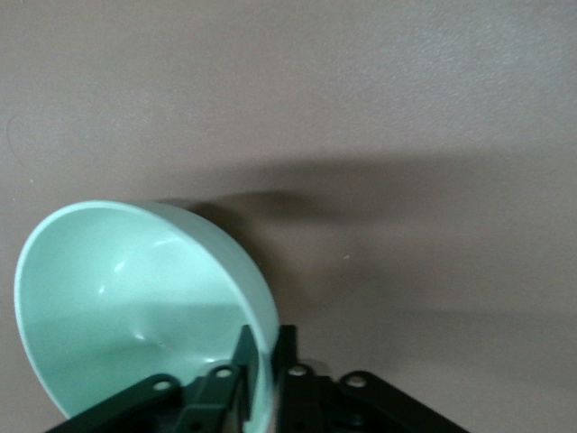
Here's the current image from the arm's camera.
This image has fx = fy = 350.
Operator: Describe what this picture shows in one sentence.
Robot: A black robotic gripper holds a tilted, empty mint-green bowl by its rim against a plain grayish-brown surface.
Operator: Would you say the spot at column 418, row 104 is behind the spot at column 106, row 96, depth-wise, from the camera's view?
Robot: No
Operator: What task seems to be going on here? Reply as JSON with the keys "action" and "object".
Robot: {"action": "gripping by the rim", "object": "mint-green bowl"}
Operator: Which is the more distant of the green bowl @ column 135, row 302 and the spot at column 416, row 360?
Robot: The green bowl @ column 135, row 302
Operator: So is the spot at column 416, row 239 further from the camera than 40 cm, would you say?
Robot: No
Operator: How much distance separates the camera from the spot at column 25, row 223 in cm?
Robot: About 22.8 cm
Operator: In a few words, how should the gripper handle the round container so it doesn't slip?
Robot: Pinch the rim firmly and keep it steady.
